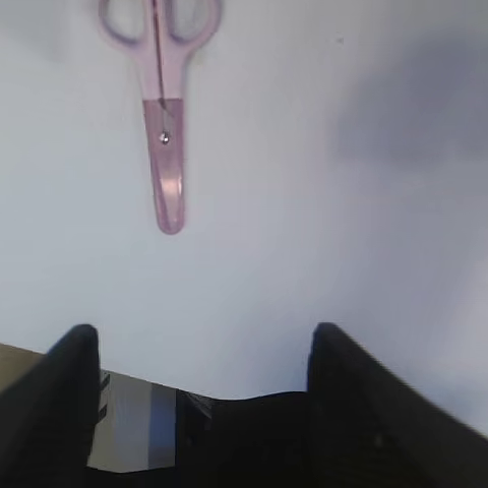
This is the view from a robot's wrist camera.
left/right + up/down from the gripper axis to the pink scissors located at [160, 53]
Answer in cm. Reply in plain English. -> To line the gripper up with the pink scissors located at [160, 53] in its own frame, it should move 1.9 centimetres to the left and 6.5 centimetres up.
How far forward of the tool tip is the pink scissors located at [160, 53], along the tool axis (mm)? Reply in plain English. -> The forward offset of the pink scissors located at [160, 53] from the gripper's fingertips along the gripper's pointing direction is 135 millimetres.
